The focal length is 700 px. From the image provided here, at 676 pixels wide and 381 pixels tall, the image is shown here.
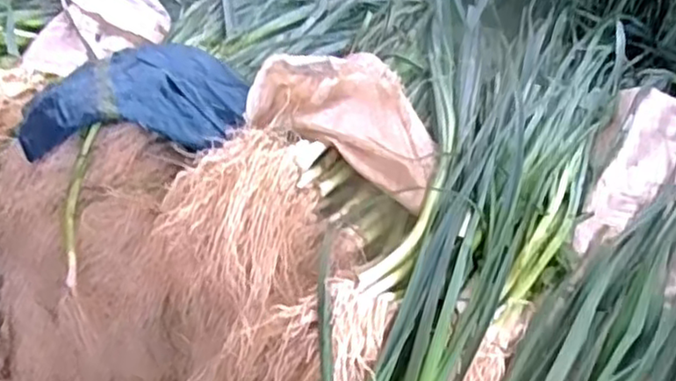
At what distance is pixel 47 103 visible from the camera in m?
0.744

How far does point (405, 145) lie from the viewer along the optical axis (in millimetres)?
722

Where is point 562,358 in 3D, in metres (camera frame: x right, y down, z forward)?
(0.197, 0.147, 0.612)

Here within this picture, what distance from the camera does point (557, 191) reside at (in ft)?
2.355

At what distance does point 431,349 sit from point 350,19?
22.51 inches

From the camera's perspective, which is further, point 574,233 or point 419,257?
point 574,233

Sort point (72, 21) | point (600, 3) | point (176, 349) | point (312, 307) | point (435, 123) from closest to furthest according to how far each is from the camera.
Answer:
point (312, 307), point (176, 349), point (435, 123), point (72, 21), point (600, 3)

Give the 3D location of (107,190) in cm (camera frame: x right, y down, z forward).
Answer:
(-23.7, 0.0, 71.8)

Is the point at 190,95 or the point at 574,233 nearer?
the point at 574,233

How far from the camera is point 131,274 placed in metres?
0.688

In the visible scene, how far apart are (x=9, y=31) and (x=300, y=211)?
1.954 feet

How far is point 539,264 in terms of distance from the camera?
648 mm

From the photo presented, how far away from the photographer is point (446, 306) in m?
0.607

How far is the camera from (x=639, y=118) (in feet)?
2.822

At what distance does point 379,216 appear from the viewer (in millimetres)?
701

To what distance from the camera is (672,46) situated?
47.55 inches

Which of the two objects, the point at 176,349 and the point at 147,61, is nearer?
the point at 176,349

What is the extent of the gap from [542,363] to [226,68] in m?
0.502

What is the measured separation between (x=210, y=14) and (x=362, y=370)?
627mm

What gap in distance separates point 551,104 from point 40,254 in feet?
1.992

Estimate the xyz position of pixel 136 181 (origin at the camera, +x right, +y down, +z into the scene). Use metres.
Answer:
(-0.209, -0.010, 0.724)

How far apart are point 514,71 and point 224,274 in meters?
0.492

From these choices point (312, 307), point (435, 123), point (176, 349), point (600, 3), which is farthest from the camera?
point (600, 3)
